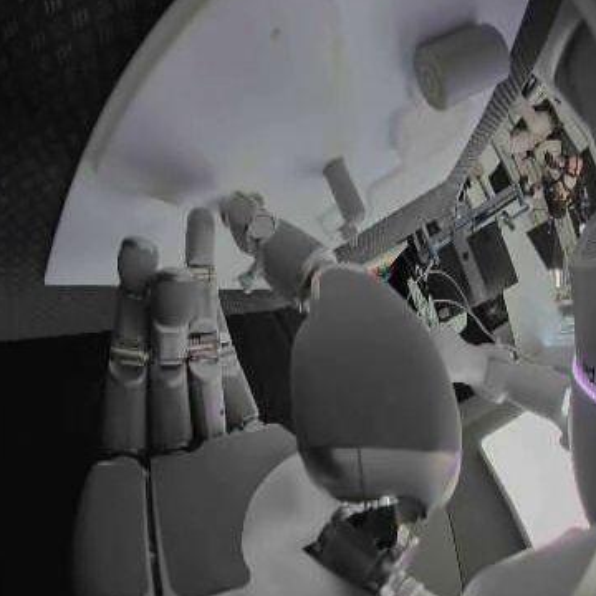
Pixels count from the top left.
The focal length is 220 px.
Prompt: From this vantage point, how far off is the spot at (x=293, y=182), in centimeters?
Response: 14.7

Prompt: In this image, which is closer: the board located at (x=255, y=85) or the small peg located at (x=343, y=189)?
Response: board

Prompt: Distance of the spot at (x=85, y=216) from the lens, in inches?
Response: 3.2

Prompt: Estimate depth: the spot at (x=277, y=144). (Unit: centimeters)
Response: 10.9

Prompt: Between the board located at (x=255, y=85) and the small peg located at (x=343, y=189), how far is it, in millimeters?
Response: 82

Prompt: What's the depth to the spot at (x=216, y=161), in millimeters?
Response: 98

